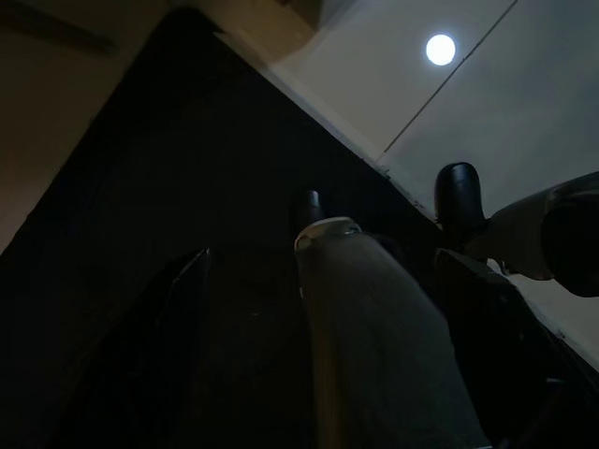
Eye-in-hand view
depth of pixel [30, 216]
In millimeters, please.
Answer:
Estimated at 656 millimeters.
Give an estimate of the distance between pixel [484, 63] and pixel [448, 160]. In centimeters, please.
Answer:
About 16.0 centimeters, straight-line.
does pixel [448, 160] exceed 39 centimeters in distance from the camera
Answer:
yes
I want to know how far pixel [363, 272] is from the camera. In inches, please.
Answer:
It's roughly 7.4 inches from the lens.
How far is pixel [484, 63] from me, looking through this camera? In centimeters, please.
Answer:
Estimated at 58.9 centimeters.
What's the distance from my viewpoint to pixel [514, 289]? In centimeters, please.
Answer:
It's 8.3 centimeters away.
